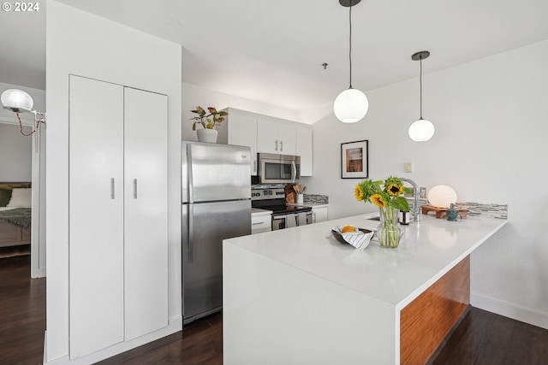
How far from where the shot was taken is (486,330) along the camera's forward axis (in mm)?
2162

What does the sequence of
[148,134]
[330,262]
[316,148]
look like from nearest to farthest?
[330,262]
[148,134]
[316,148]

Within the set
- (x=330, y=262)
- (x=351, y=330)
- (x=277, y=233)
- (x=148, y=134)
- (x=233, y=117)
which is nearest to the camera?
(x=351, y=330)

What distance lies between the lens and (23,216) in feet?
14.0

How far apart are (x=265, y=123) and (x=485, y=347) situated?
3.13 meters

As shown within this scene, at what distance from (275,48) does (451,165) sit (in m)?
2.15

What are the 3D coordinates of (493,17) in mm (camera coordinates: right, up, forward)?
(1589, 1196, 1841)

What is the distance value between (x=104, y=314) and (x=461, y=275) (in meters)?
2.88

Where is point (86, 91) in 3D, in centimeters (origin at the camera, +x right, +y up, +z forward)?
(-130, 63, 175)

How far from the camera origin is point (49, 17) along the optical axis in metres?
1.65

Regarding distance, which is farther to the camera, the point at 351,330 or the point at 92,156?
the point at 92,156

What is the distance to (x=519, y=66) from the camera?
7.48ft

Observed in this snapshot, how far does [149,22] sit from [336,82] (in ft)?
6.83

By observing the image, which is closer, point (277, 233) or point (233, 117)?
point (277, 233)

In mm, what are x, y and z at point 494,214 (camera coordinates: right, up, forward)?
(2091, -300, 2412)

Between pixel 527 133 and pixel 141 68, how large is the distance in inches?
131

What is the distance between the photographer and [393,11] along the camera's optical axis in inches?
69.5

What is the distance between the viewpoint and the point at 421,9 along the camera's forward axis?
5.73 feet

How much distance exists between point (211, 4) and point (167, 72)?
2.32 feet

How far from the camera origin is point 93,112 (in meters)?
1.78

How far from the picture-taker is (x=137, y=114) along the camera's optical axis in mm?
1957

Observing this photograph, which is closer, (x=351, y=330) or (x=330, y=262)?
(x=351, y=330)

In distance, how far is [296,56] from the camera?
96.8 inches
